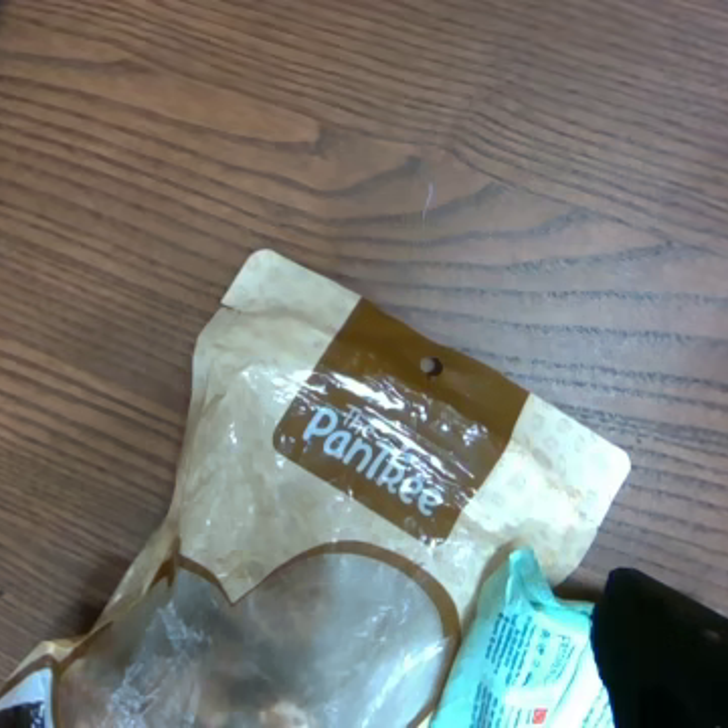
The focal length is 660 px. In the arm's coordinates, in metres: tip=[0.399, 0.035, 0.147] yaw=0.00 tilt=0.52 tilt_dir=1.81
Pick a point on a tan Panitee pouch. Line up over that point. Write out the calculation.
Tan Panitee pouch: at (381, 466)
Going straight down, the gripper lands at: (324, 482)
Error right in the picture ≈ 0.019 m
Error up in the picture ≈ 0.005 m
Picture right, in the arm's axes = (cos(yaw), sin(yaw)) = (cos(0.00), sin(0.00)) = (1.000, 0.000)
Picture up, in the arm's axes = (-sin(yaw), cos(yaw)) = (0.000, 1.000)
Move = error right × picture right + error up × picture up = 0.019 × (1.000, 0.000) + 0.005 × (0.000, 1.000) = (0.019, 0.005) m
Target = tip + move = (0.399, 0.035) + (0.019, 0.005) = (0.418, 0.040) m
Length of the move = √(0.019² + 0.005²) = 0.01965 m
Lined up already (within 0.02 m)? 0.01965 < 0.02, so yes
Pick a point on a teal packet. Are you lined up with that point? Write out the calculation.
Teal packet: at (524, 680)
Going straight down, the gripper lands at: (324, 482)
Error right in the picture ≈ 0.064 m
Error up in the picture ≈ -0.060 m
Picture right, in the arm's axes = (cos(yaw), sin(yaw)) = (cos(0.00), sin(0.00)) = (1.000, 0.000)
Picture up, in the arm's axes = (-sin(yaw), cos(yaw)) = (0.000, 1.000)
Move = error right × picture right + error up × picture up = 0.064 × (1.000, 0.000) + (-0.060) × (0.000, 1.000) = (0.064, -0.060) m
Target = tip + move = (0.399, 0.035) + (0.064, -0.060) = (0.463, -0.025) m
Length of the move = √(0.064² + (-0.060)²) = 0.088 m
Lined up (within 0.02 m)? 0.088 ≥ 0.02, so no
